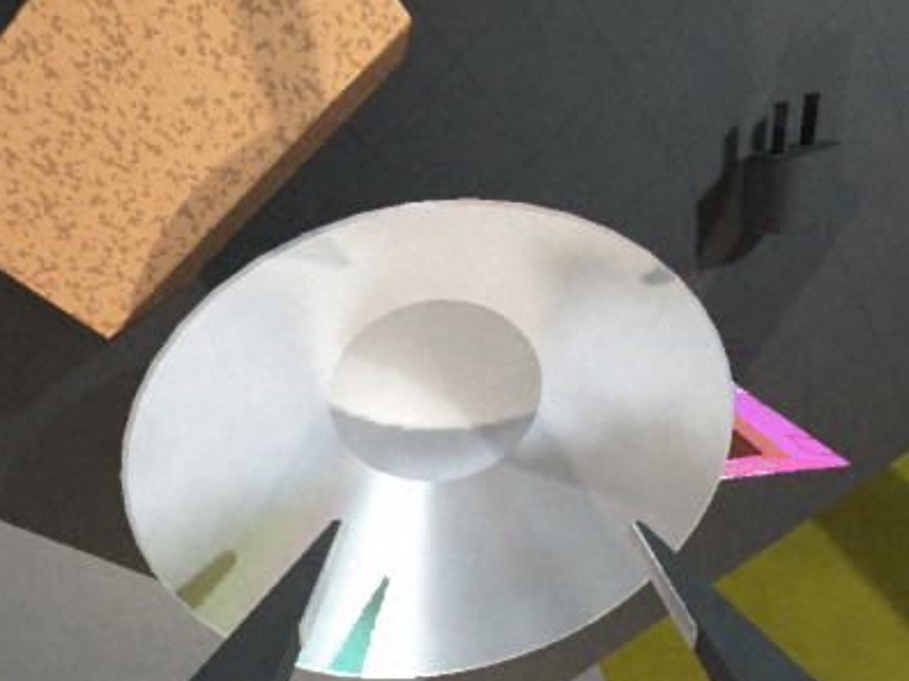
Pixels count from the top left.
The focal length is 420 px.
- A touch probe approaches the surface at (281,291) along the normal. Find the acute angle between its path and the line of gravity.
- 57 deg
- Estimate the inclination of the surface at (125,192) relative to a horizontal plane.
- 0 deg
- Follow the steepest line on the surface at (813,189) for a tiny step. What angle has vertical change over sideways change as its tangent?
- 0 deg
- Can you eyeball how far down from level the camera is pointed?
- 64 deg
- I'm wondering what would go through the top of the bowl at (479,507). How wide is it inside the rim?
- 19.8 centimetres
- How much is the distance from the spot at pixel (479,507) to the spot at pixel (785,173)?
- 20.0 centimetres
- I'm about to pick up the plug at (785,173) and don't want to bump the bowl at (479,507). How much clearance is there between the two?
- 7.6 centimetres
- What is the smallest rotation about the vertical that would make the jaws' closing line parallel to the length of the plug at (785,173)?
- 74 deg
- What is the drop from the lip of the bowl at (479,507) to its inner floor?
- 6.7 centimetres
